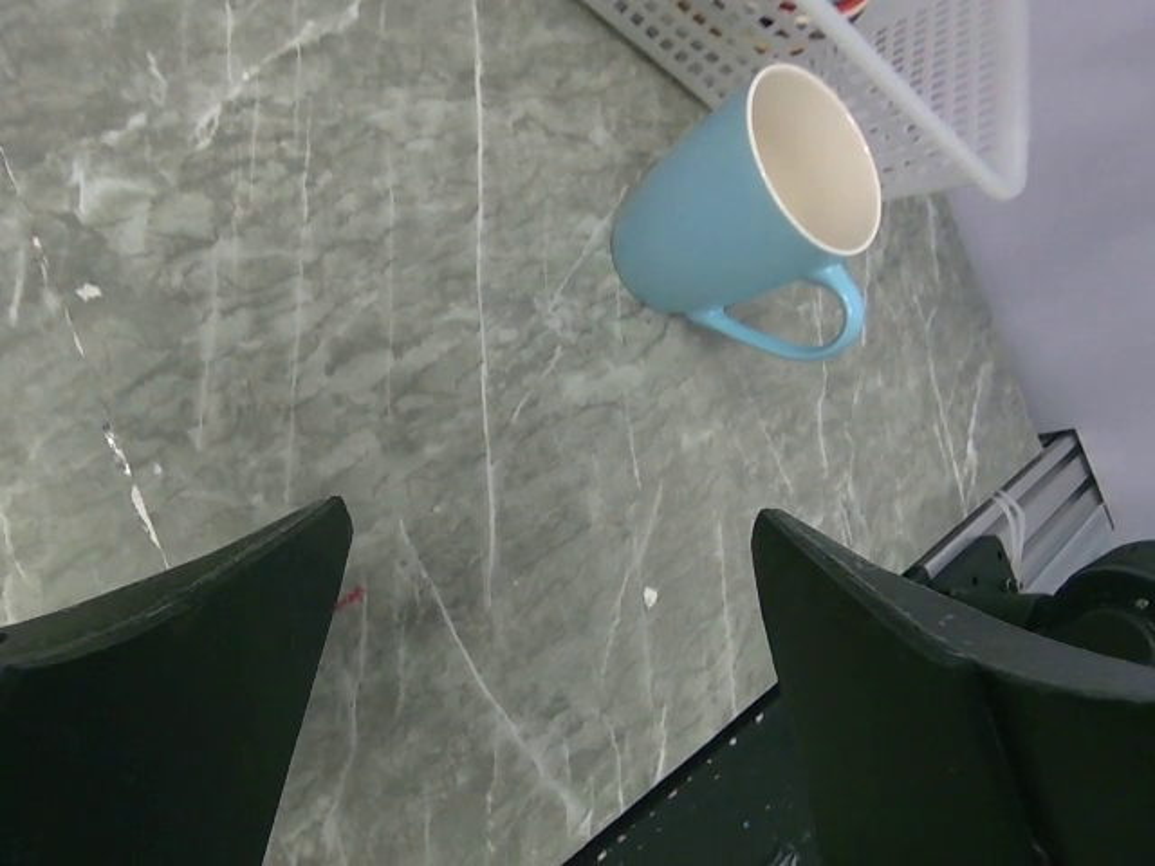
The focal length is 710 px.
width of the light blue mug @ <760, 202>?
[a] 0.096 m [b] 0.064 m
[a] 0.096 m

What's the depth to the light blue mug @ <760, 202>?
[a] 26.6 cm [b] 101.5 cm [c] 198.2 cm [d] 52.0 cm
[a] 26.6 cm

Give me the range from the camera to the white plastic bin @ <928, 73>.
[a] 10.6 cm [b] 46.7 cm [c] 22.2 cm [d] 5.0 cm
[b] 46.7 cm

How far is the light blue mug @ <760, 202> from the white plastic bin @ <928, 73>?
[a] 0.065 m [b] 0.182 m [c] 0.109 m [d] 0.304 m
[d] 0.304 m

